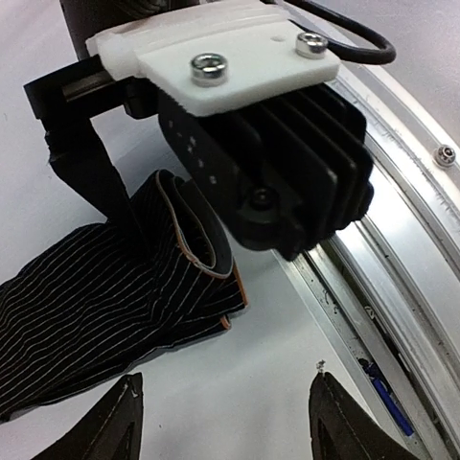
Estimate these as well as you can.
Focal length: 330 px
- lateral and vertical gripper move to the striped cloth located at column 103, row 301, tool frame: left 2.7 in; down 1.0 in
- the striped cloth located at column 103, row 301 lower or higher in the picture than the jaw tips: higher
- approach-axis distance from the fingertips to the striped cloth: 2.9 in
